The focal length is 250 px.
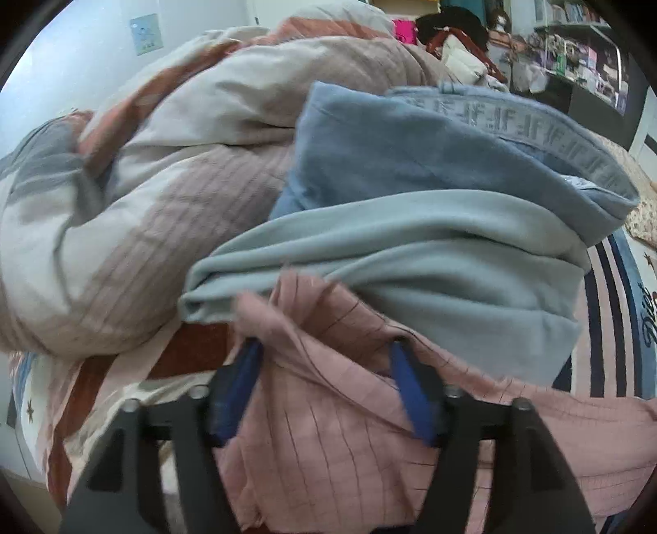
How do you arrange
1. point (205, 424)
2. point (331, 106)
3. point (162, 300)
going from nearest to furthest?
point (205, 424) → point (331, 106) → point (162, 300)

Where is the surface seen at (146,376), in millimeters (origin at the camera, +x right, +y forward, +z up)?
(-182, 194, -102)

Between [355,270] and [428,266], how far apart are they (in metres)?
0.029

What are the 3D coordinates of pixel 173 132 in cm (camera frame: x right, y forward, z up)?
(-17.5, 21.5, 16.6)

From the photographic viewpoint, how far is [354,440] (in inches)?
3.79

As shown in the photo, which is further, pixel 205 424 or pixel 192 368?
pixel 192 368

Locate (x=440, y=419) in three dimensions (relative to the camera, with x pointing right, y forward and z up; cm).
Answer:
(3.4, 6.1, -4.2)

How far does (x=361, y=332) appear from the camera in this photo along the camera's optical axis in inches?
4.18

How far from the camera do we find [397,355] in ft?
0.322

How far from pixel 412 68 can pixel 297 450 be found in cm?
49.7

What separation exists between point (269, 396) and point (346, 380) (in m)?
0.042

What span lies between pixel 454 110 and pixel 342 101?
0.069 metres

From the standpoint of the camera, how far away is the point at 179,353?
21.2cm

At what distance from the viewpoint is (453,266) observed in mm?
93

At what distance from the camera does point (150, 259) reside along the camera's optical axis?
179mm

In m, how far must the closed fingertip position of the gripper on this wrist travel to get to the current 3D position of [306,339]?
0.037

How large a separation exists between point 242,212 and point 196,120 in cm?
13.0

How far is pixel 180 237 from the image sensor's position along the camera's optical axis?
195 mm

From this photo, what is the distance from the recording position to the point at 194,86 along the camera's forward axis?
0.207m

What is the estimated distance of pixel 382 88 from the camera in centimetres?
28.3

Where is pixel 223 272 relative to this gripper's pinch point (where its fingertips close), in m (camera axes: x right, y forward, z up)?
(-0.056, 0.001, 0.037)

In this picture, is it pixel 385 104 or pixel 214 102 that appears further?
pixel 214 102

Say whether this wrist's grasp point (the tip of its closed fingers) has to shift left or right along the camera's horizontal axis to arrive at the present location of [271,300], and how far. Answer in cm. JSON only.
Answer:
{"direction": "left", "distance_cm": 2.3}

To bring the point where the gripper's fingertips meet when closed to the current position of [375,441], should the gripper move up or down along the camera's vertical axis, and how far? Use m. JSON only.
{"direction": "down", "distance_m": 0.039}

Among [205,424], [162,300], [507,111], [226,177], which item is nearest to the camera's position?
[205,424]

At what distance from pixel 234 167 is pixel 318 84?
0.431 feet
